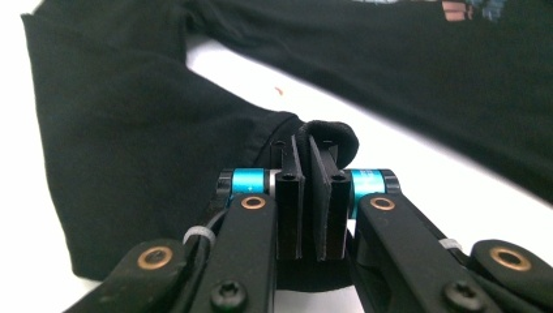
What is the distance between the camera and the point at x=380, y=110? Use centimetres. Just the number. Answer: 15.9
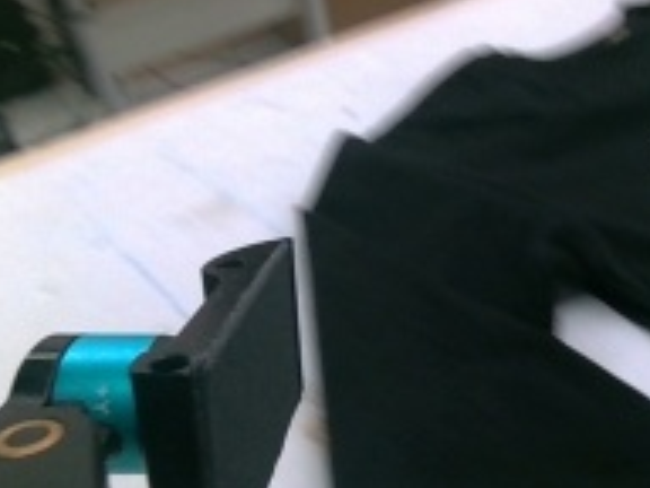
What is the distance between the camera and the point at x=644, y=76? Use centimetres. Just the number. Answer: 36.6
